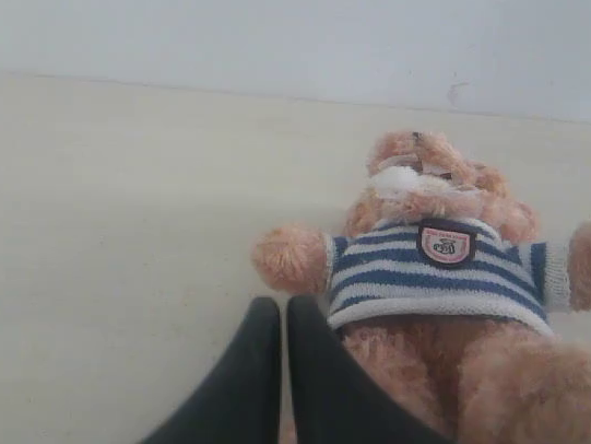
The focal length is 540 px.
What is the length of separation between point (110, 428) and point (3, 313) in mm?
116

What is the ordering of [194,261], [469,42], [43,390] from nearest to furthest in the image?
[43,390] < [194,261] < [469,42]

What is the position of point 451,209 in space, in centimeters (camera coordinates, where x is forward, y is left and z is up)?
(29.9, -8.6, 0.7)

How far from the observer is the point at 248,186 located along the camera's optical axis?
0.496 meters

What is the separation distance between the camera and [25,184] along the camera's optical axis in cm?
46.4

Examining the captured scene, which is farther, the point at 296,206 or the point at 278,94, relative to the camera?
the point at 278,94

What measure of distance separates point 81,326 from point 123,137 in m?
0.256

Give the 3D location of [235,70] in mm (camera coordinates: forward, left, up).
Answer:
(636, 72, 182)

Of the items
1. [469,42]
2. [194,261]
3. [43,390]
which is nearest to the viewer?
[43,390]

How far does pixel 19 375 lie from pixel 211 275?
0.448 feet

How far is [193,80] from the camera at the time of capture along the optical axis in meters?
0.648

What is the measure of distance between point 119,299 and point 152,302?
0.022 meters

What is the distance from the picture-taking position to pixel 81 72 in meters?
0.651

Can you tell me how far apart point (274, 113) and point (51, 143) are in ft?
0.803

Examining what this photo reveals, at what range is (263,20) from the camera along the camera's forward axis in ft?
1.950

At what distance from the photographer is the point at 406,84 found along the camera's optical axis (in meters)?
0.632

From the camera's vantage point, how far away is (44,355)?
1.066 feet

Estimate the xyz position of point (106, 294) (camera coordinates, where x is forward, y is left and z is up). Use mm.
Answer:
(369, 129, -50)

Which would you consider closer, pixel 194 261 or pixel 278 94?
pixel 194 261

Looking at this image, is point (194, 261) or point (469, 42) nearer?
point (194, 261)

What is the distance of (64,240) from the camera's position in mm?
410

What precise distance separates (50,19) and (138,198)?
0.982ft

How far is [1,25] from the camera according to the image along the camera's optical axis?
24.36 inches
